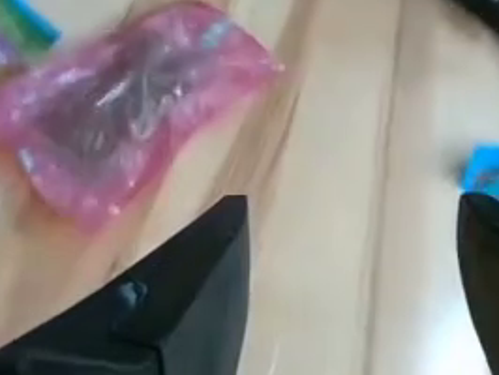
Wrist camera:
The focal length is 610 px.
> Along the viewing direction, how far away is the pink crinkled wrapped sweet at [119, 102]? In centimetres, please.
22.6 centimetres
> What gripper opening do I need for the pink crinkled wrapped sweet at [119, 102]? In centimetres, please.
5.4 centimetres
